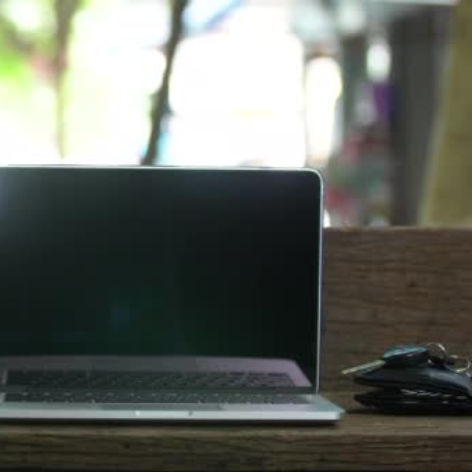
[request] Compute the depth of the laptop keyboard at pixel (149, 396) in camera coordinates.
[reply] About 1.60 metres.
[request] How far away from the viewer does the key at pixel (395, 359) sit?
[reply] About 1.60 metres.
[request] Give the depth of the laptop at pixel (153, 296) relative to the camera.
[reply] About 1.69 metres.
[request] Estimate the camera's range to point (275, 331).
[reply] About 1.68 metres.
